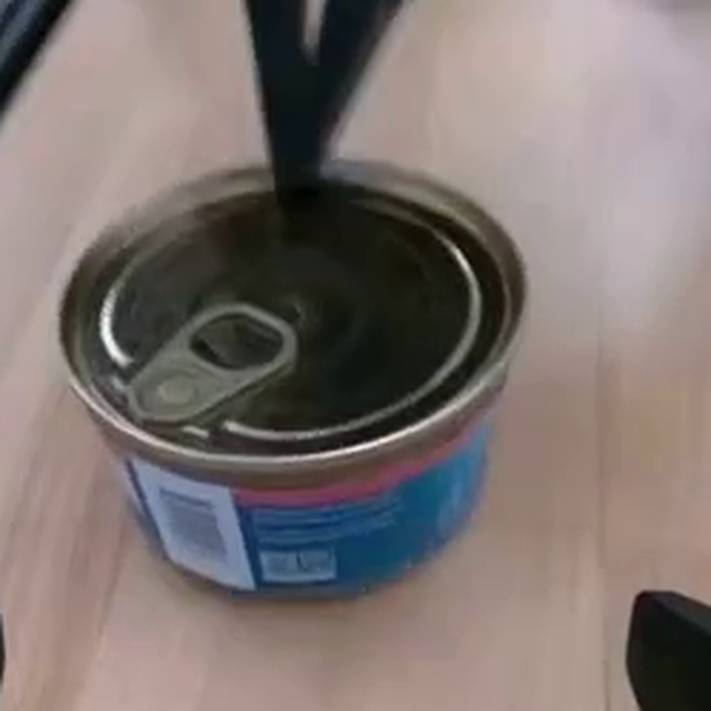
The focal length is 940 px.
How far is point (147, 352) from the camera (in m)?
0.167
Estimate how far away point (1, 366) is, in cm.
23.8
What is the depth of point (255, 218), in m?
0.185
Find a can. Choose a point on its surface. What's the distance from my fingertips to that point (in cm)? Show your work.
Where the fingertips would meet: pixel (325, 649), depth ~ 10.9 cm
Can: pixel (289, 332), depth ~ 16.6 cm
Forward = object depth - fingertip depth = 16.6 - 10.9 = 5.7 cm
Right of the fingertips ~ -0.1 cm
Down from the fingertips ~ -4.6 cm
Distance = sqrt(forward**2 + right**2 + down**2) = sqrt(5.7**2 + (-0.1)**2 + (-4.6)**2) = 7.3 cm
